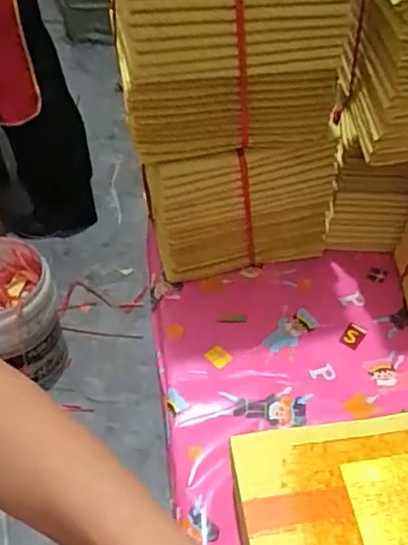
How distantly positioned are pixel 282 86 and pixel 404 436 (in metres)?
0.275

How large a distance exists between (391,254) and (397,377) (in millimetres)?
149

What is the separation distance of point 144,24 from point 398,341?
0.328 m

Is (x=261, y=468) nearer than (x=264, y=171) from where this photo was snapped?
Yes

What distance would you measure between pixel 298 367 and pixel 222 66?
0.814 ft

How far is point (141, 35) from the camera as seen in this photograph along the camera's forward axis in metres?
0.408

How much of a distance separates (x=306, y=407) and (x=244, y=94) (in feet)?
0.824

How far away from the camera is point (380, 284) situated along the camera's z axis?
1.851 ft

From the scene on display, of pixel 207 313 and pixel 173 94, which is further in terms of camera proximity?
pixel 207 313

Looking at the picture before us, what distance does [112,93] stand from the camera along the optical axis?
2200mm

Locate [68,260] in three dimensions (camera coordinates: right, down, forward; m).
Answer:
(-0.372, -0.027, 1.674)

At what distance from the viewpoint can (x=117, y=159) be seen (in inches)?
75.10

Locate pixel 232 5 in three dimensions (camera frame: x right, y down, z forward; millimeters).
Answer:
(20, -171, 397)

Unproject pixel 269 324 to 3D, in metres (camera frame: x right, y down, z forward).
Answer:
(0.061, 0.049, 0.532)

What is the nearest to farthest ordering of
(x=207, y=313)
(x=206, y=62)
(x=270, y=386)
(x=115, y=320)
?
(x=206, y=62) < (x=270, y=386) < (x=207, y=313) < (x=115, y=320)

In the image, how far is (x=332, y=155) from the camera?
0.509 meters

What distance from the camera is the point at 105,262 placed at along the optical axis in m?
1.645

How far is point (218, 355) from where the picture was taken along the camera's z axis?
511 mm

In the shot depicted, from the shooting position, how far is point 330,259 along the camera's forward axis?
588mm

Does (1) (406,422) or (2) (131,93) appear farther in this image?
(2) (131,93)

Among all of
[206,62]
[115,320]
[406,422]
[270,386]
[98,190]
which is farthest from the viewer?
[98,190]

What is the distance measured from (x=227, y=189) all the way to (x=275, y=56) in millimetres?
114

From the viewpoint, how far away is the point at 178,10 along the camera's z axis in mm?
396
